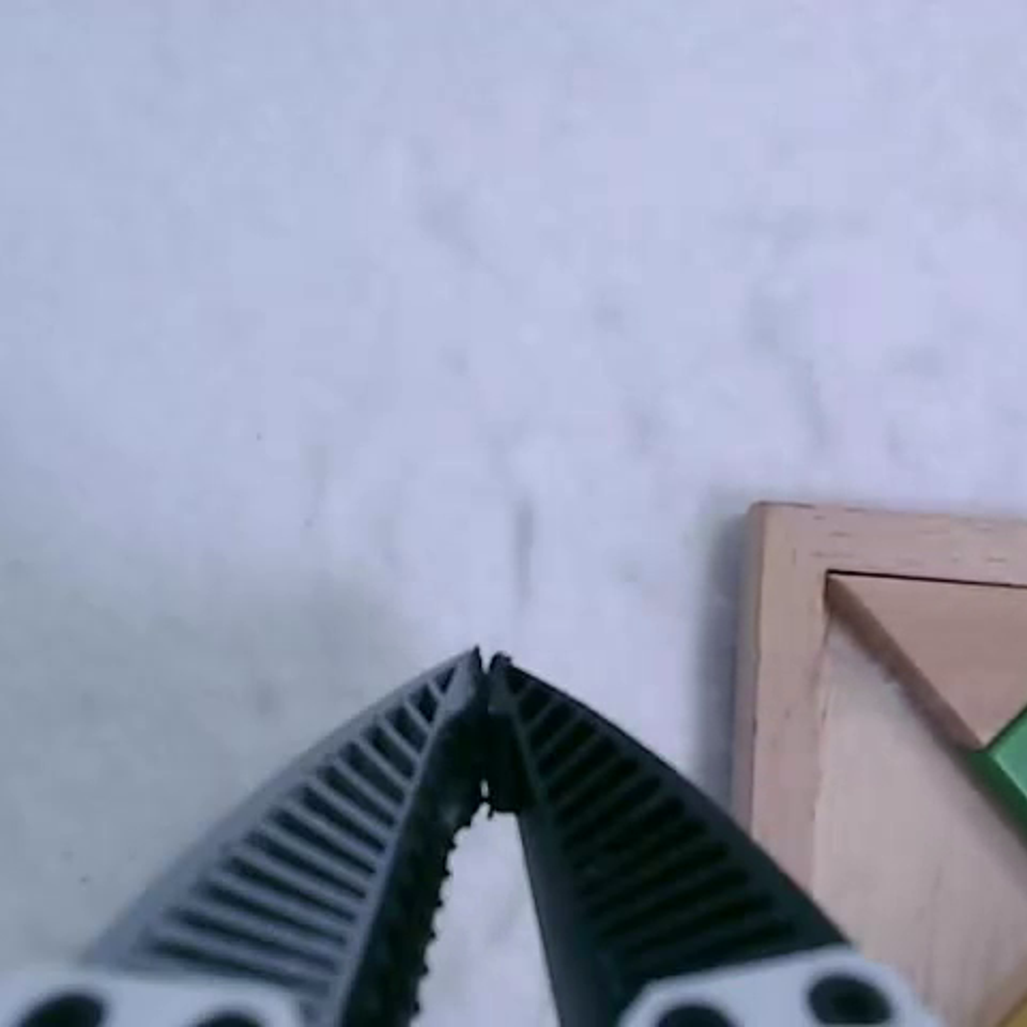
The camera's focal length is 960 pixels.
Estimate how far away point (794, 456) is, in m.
0.15
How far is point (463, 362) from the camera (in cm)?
14.6
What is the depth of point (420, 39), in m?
0.15
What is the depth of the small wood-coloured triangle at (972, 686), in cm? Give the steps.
Physical size ≈ 2.3 cm
Edge pixels: (968, 745), (980, 585)
Apparent size = √((980 - 968)² + (745 - 585)²) = 160 px
Depth = focal length × physical size / apparent size = 960 × 2.3 / 160 = 13.8 cm
